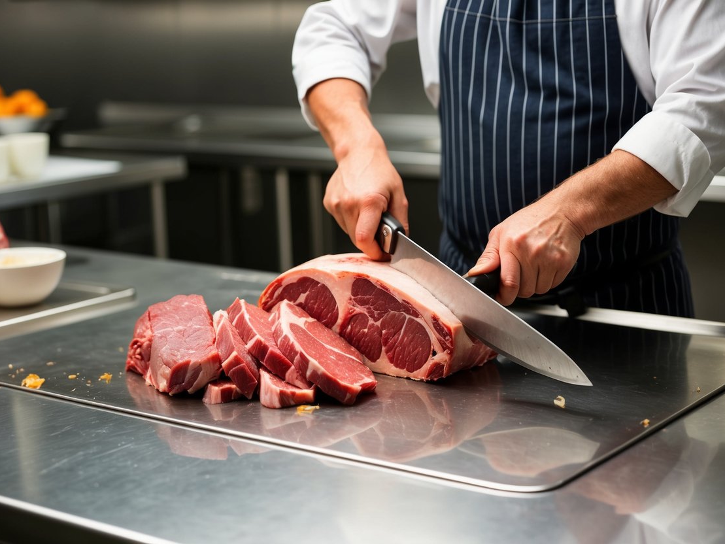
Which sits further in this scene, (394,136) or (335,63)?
(394,136)

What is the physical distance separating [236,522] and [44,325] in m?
0.86

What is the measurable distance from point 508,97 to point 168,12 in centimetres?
306

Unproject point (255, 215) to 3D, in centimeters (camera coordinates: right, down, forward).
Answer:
(-40, -21, 345)

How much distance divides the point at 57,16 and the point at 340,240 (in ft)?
6.05

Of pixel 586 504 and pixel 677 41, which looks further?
pixel 677 41

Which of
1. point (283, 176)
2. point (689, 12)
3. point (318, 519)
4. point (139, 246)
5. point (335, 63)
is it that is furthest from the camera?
point (139, 246)

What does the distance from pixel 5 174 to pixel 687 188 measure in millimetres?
2161

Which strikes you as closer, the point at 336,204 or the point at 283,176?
the point at 336,204

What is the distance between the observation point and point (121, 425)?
1158 millimetres

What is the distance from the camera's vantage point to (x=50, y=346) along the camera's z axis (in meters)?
1.50

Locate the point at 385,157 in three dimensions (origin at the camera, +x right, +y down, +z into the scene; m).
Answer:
(0.04, -0.19, 1.52)

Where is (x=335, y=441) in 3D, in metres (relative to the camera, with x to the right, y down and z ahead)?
(-0.03, 0.20, 1.09)

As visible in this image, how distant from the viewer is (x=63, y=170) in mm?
3082

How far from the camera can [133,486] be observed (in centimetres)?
99

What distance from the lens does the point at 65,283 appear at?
6.10 feet

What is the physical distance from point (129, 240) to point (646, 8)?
2960mm

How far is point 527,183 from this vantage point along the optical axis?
5.27ft

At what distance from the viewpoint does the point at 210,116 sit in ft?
14.1

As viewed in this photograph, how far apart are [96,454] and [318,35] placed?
980 mm

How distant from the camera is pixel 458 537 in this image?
0.87m

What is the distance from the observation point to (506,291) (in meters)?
1.28

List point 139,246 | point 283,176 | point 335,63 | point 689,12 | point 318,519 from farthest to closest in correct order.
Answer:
point 139,246 → point 283,176 → point 335,63 → point 689,12 → point 318,519
